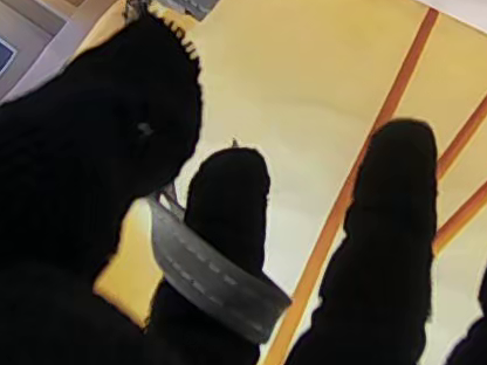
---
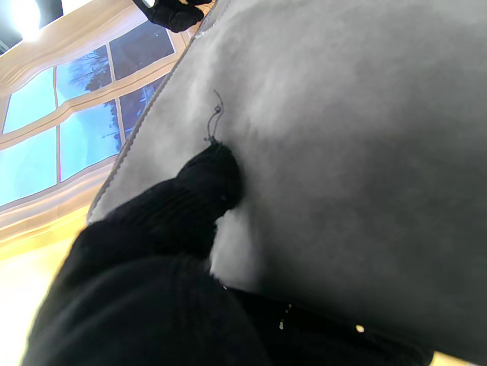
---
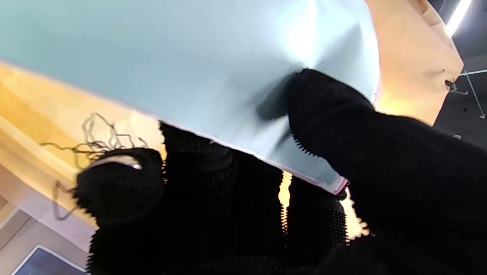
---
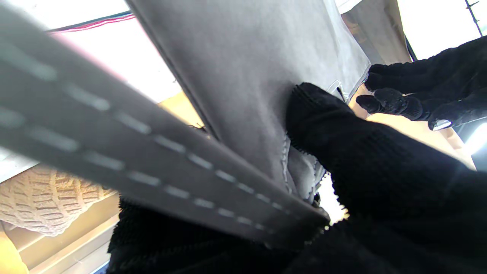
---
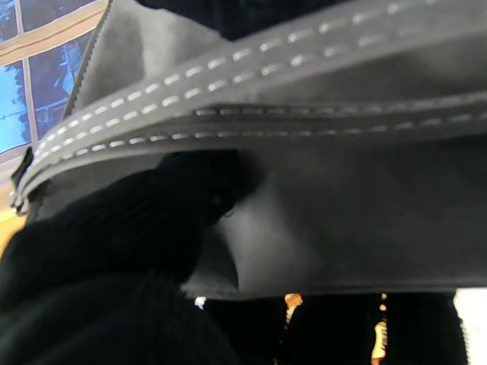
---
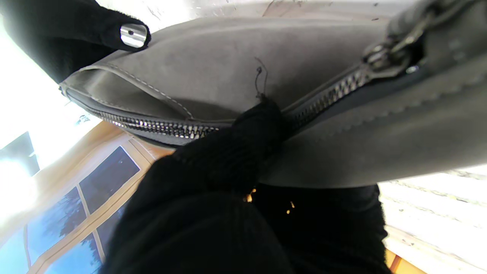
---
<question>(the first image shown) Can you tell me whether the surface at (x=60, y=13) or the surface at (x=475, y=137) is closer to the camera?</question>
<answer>The surface at (x=475, y=137)</answer>
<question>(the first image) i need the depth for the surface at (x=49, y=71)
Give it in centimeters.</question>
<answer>~68.5 cm</answer>
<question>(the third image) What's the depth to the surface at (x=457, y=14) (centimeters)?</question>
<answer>~324.9 cm</answer>
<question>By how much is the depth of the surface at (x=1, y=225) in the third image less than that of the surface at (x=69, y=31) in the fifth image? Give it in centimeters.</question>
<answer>35.1 cm</answer>
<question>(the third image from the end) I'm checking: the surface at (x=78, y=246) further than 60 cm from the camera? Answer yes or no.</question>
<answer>No</answer>
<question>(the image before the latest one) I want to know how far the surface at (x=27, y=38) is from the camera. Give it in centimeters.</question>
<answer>~73.0 cm</answer>
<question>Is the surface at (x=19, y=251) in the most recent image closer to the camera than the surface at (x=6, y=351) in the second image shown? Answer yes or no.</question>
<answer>No</answer>
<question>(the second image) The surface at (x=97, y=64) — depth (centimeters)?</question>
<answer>~92.8 cm</answer>
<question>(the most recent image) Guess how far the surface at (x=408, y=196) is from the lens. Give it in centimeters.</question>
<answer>~28.1 cm</answer>
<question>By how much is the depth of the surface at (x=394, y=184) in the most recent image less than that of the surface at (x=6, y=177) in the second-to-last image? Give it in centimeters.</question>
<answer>30.1 cm</answer>
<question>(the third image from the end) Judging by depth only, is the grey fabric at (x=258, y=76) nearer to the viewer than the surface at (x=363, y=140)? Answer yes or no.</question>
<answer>No</answer>
